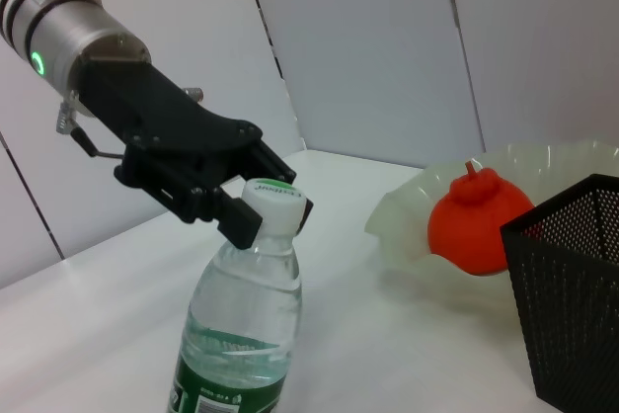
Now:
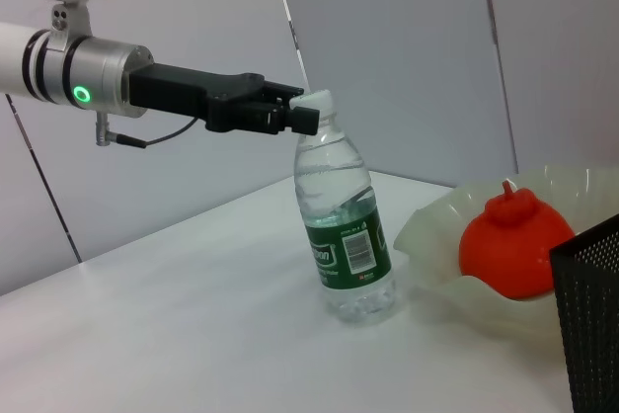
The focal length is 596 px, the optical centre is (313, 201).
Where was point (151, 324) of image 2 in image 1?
[132, 316]
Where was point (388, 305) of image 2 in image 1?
[359, 286]
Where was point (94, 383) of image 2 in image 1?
[77, 377]
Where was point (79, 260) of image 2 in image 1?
[62, 257]
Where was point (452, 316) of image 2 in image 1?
[422, 294]
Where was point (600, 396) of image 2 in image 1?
[554, 363]
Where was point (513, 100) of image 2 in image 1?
[477, 81]
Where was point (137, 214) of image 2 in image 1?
[115, 208]
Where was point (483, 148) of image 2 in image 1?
[450, 129]
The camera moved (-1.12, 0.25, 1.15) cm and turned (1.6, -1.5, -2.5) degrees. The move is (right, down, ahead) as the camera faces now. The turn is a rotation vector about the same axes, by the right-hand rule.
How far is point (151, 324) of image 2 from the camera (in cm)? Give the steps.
Same point in image 1: (132, 316)
Lens distortion: small
With the camera's turn undone = (132, 316) rotated by (-1.6, 1.5, 2.5) degrees = (143, 325)
Shift in x = 143 - 151 = -8 px, too small to triangulate
Depth ≈ 58.2 cm
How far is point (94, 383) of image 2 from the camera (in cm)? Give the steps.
Same point in image 1: (77, 377)
Lens distortion: small
With the camera's turn undone = (77, 377) rotated by (-1.6, 1.5, 2.5) degrees = (85, 383)
Shift in x = 85 - 94 = -9 px, too small to triangulate
Depth ≈ 50.5 cm
